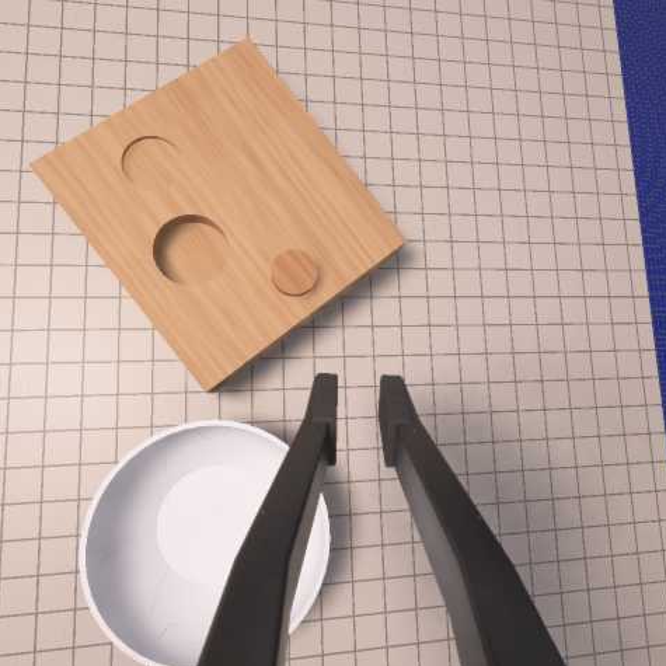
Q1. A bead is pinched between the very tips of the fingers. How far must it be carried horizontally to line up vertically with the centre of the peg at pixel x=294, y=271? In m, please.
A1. around 0.072 metres

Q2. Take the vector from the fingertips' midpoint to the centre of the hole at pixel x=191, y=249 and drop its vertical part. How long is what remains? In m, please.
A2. around 0.113 metres

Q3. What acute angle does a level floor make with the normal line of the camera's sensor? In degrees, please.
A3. around 78 degrees

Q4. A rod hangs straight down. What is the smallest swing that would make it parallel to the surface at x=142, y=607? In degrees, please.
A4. around 39 degrees

